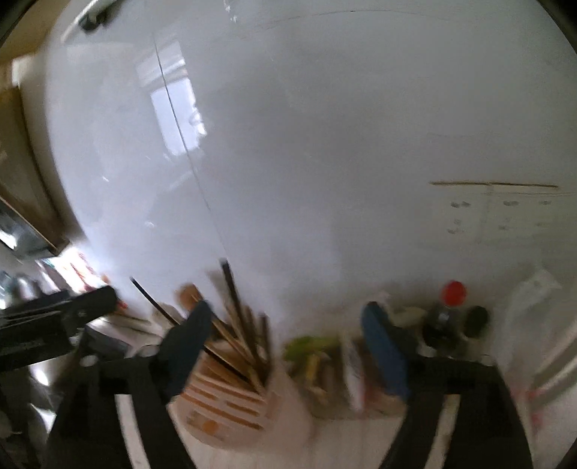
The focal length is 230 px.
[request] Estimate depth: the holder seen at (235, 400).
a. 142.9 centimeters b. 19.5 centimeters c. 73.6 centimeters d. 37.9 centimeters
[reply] b
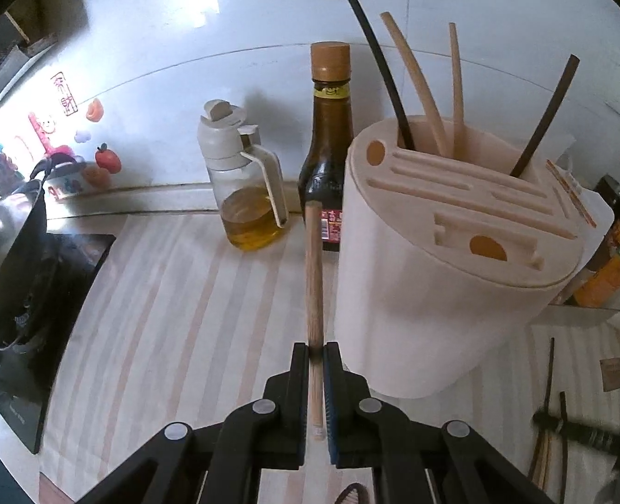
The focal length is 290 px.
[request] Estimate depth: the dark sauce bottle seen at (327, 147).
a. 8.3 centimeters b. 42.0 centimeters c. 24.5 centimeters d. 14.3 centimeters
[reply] c
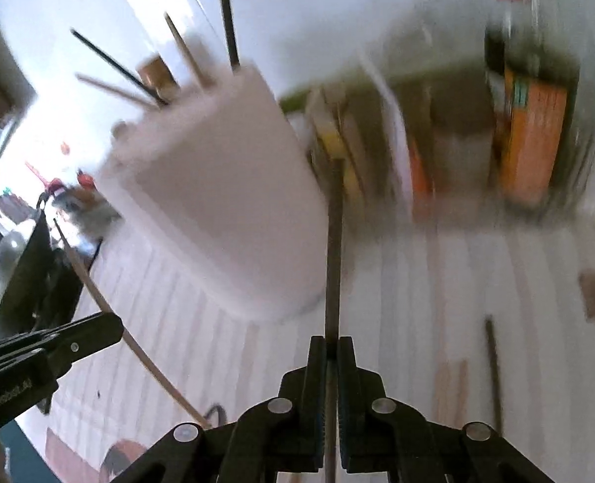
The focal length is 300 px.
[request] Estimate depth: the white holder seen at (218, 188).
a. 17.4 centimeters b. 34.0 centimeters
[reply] a
